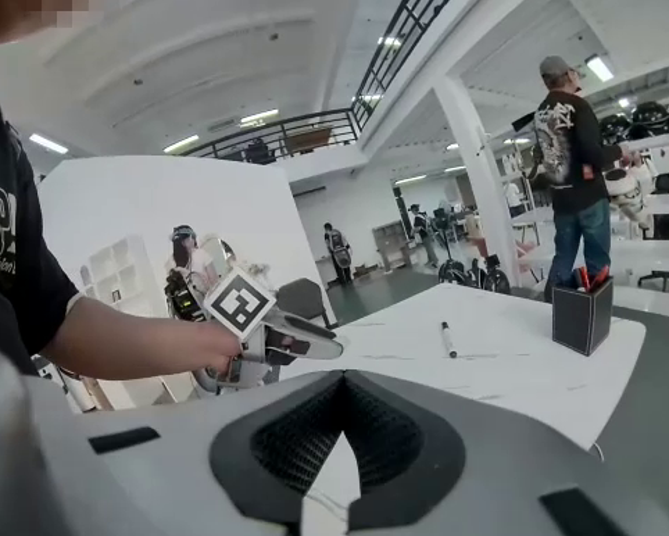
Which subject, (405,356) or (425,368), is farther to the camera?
(405,356)

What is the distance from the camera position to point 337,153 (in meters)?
3.790

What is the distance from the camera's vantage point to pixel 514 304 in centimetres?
45.0

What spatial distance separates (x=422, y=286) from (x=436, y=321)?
2668 mm

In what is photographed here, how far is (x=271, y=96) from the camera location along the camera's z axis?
5.358 metres

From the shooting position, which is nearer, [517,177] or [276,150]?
[517,177]

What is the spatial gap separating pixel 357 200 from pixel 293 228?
2.701m

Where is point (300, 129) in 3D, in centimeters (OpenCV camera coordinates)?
(-75.6, -295.3, 402.0)

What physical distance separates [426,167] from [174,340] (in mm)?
5820

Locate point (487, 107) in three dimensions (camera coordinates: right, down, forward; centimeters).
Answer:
(254.3, -274.9, 251.0)

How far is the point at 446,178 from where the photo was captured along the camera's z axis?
16.146 ft

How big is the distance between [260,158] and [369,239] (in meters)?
2.950

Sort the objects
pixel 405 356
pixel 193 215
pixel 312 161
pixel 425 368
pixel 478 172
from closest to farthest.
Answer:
pixel 425 368 → pixel 405 356 → pixel 478 172 → pixel 193 215 → pixel 312 161

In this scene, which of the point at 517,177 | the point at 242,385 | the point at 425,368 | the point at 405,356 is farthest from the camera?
the point at 517,177

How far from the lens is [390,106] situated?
2.494m

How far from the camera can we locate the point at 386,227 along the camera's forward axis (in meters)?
4.648

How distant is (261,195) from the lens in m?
2.286

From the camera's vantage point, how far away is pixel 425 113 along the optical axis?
2.424 meters

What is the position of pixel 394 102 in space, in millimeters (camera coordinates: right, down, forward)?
(799, -2297, 2383)

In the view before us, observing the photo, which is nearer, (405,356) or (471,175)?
(405,356)

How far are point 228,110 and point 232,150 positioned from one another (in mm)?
3019

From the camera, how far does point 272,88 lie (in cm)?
499.6

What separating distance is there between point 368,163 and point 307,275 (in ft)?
9.532
